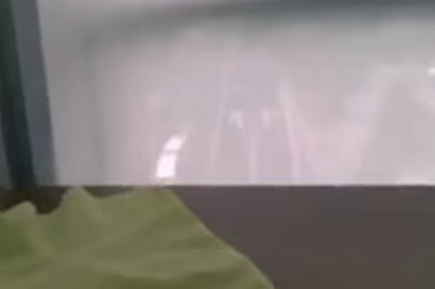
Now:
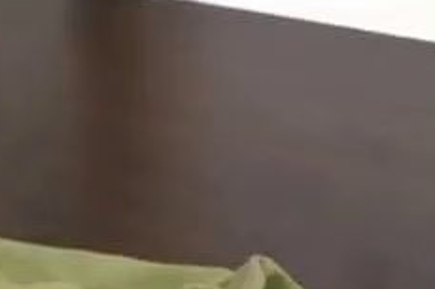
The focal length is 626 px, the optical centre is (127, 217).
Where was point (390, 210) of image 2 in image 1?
[302, 247]
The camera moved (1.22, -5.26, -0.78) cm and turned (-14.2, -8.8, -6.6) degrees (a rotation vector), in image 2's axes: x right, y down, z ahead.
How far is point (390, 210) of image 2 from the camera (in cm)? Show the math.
Match in image 1: (302, 247)
Lens distortion: small
With the camera's turn undone = (302, 247) rotated by (14.2, 8.8, 6.6) degrees = (419, 115)
Shift in y = 115 − 210 = -95 px
Pixels from centre = 115 − 217 = -102 px
Depth = (focal length × move down − pixels from centre × move ahead) / shift = (626 × (-5.26) − (-102) × (-0.78)) / (-95) = (-3292.76 − 79.56) / (-95) = -3372.32 / (-95) = 35.5 cm
